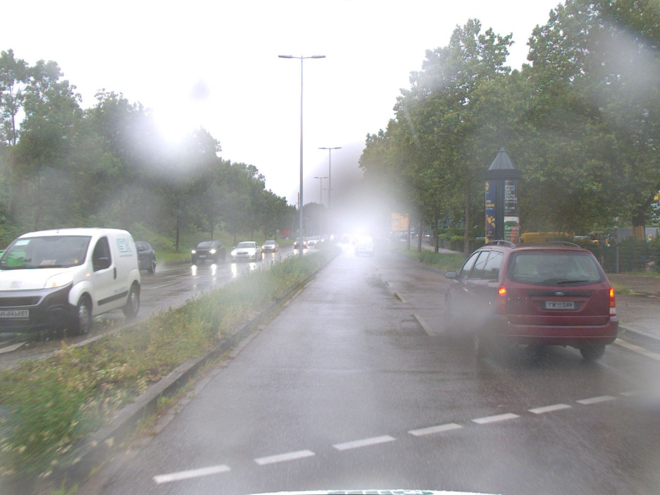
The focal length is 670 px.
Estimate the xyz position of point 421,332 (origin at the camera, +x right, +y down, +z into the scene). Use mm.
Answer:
(1541, 1354, 11133)

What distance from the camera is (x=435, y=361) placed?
8.43 meters

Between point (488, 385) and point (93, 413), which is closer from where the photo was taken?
point (93, 413)

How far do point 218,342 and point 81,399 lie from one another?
4.19 meters

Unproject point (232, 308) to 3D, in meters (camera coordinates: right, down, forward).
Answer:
(-1.54, 0.92, 10.56)

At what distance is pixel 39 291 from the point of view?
34.5 feet

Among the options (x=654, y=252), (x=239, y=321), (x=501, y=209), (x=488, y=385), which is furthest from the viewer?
(x=654, y=252)

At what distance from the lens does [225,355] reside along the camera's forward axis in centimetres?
854

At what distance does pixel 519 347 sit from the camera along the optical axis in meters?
7.65

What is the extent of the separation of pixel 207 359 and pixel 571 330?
13.7 ft

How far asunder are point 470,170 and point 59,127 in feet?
70.6

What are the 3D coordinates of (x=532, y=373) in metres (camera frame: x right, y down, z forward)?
(2.29, 1.36, 7.47)

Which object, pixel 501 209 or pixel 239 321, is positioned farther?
pixel 501 209

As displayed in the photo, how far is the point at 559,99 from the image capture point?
116ft

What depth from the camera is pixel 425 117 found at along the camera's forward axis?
117 ft

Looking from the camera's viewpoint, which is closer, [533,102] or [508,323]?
[508,323]

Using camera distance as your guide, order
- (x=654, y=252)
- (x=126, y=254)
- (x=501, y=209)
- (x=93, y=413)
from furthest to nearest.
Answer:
(x=654, y=252) → (x=501, y=209) → (x=126, y=254) → (x=93, y=413)

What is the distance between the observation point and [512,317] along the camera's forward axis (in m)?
7.72

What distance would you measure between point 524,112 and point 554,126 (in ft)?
25.1

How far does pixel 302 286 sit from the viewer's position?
69.2 feet

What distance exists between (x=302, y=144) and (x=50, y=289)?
77.4ft

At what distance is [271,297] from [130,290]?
2881 millimetres

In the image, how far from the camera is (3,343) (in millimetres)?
10304
